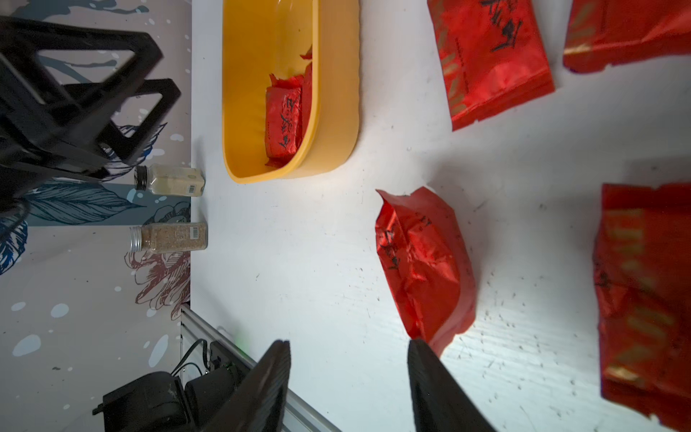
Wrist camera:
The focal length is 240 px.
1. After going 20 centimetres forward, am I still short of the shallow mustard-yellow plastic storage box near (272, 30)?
yep
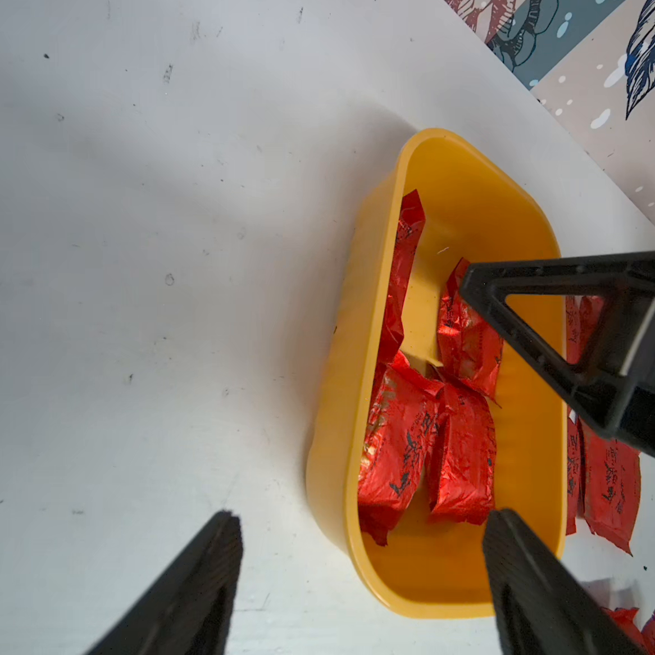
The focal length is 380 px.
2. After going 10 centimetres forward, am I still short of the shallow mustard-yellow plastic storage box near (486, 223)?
yep
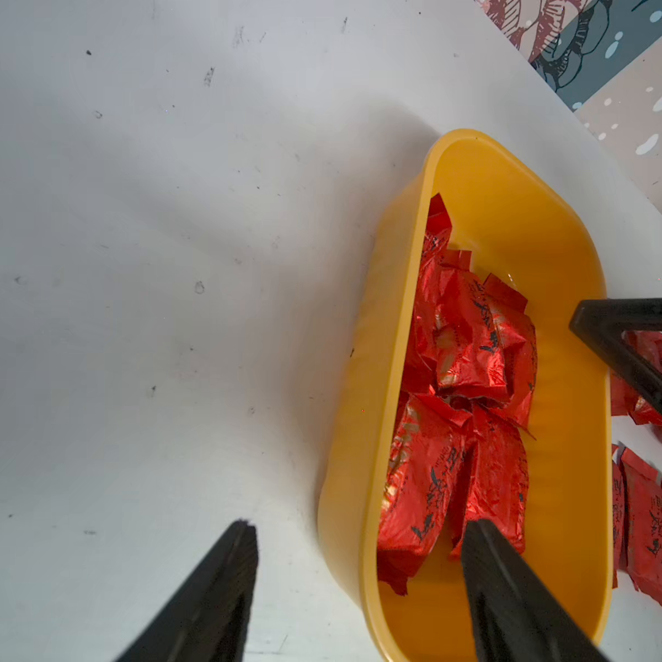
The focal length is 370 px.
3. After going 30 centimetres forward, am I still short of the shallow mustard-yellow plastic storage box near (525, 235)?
nope
